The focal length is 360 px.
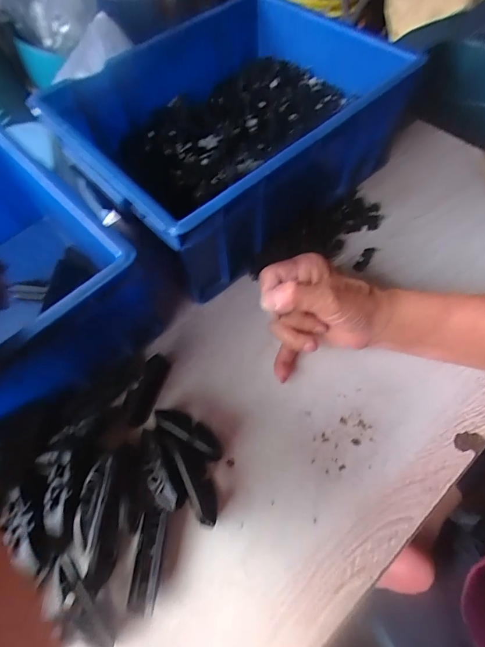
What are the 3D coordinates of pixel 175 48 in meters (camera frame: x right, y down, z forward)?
(-0.081, -0.333, 0.435)

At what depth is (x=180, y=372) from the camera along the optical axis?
1.180 ft

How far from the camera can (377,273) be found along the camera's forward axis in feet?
1.311

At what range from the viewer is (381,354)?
14.09 inches

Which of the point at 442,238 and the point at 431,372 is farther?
the point at 442,238

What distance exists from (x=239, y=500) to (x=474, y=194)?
1.485 ft

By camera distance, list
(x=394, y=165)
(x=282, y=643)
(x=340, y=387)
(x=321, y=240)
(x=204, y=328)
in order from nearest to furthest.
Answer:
1. (x=282, y=643)
2. (x=340, y=387)
3. (x=204, y=328)
4. (x=321, y=240)
5. (x=394, y=165)

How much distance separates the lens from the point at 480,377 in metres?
0.343

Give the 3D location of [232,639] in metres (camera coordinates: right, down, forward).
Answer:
(-0.007, 0.231, 0.263)

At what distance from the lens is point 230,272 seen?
0.395 metres

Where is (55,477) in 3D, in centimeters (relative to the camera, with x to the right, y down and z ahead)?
(-14.6, 12.0, 28.0)

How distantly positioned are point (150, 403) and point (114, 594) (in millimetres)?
148

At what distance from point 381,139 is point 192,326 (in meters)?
0.318

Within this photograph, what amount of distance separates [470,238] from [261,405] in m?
0.316

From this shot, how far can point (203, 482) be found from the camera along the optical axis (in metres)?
0.308

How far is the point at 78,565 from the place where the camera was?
26.9 cm

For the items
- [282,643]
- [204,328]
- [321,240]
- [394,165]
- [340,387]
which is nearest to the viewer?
[282,643]

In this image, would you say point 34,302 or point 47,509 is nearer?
point 47,509

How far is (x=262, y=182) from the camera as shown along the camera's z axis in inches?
12.21

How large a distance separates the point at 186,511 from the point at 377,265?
315mm

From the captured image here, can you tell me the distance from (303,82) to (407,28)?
1.132 meters

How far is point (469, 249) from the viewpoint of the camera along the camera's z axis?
0.415 meters

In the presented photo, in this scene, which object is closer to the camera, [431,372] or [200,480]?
[200,480]
